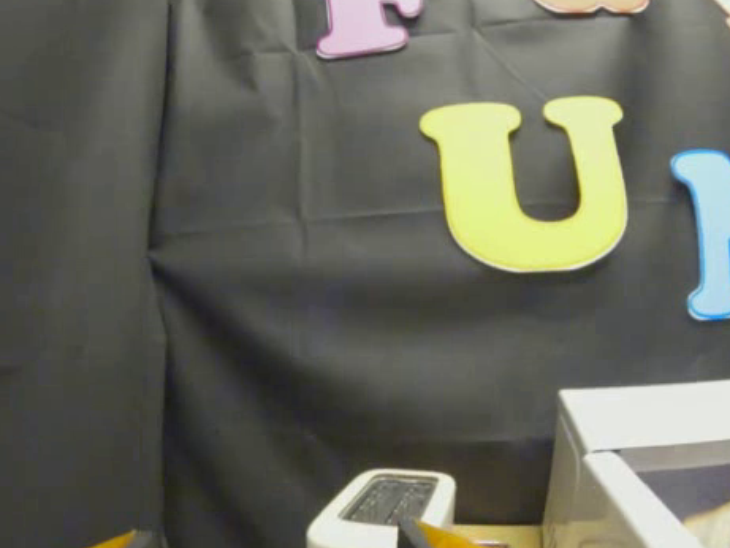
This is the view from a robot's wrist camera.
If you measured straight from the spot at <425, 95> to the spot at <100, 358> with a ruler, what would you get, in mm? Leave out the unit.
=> 768
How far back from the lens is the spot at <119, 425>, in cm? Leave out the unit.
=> 71.4
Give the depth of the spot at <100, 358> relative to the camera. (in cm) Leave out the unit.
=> 70.8
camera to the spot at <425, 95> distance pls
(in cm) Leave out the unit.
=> 88.4
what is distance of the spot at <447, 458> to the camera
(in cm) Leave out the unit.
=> 76.1
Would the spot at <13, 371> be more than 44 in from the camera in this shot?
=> no
